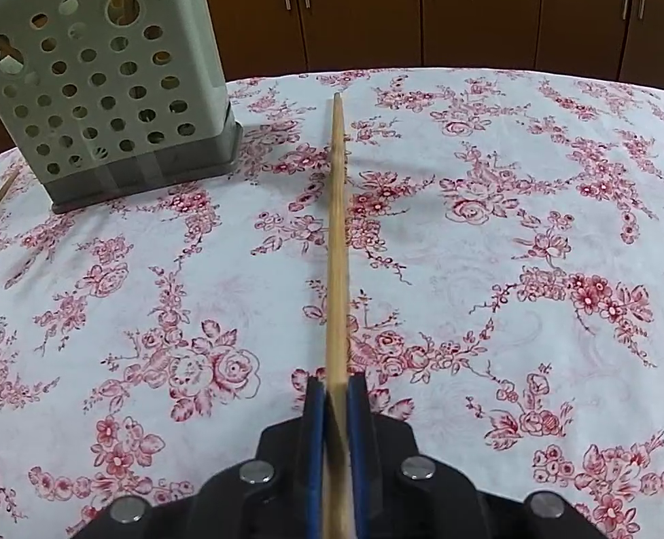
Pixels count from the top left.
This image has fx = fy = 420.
d_depth(point column 176, row 145, point column 92, row 338): 55 mm
point column 246, row 248 vs point column 455, row 402 depth delta: 58 mm
lens-to-point column 85, row 226 distance: 212 mm
depth of point column 459, row 89: 276 mm
